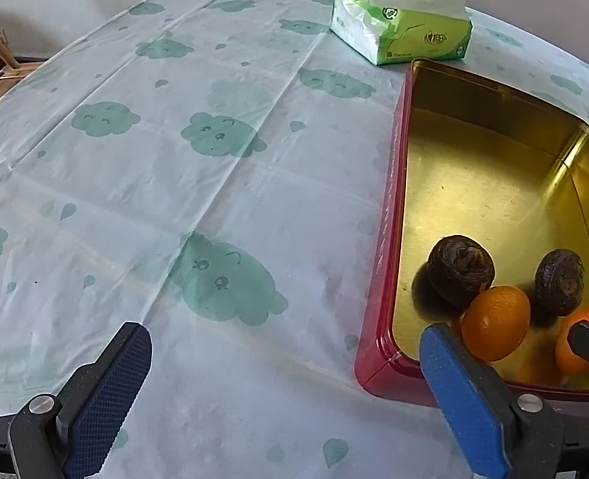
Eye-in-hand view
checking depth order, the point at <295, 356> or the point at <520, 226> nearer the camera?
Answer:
point at <295, 356>
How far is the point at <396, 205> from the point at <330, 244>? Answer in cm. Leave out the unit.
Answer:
5.3
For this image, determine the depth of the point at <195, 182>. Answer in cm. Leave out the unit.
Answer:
22.8
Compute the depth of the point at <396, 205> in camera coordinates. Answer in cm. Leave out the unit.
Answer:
16.6
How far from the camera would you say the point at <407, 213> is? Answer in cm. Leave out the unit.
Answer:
22.4
